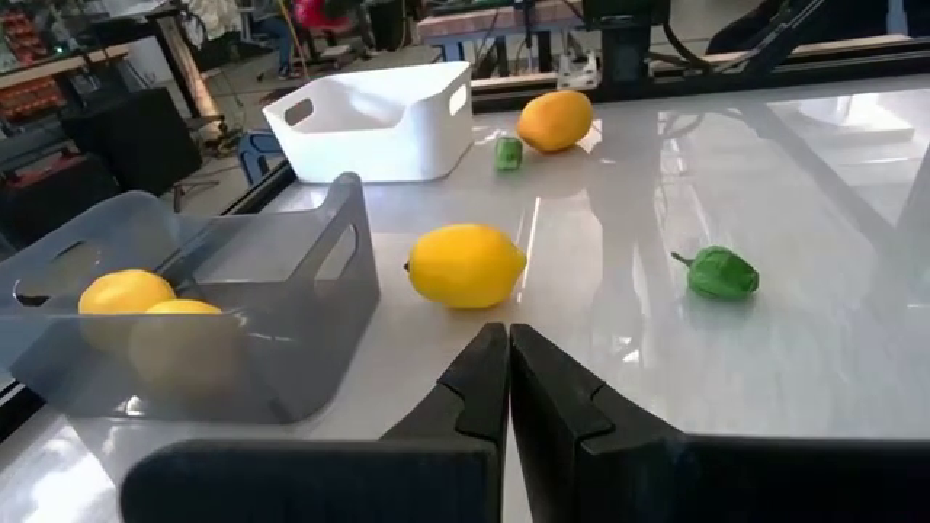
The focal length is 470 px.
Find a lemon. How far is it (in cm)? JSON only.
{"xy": [467, 263], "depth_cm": 26.6}
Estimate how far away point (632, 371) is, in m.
0.24
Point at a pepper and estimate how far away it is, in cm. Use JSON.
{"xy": [721, 275], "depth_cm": 25.6}
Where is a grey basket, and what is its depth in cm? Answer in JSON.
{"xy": [247, 365], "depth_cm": 21.6}
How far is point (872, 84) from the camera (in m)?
0.49
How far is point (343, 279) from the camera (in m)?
0.27
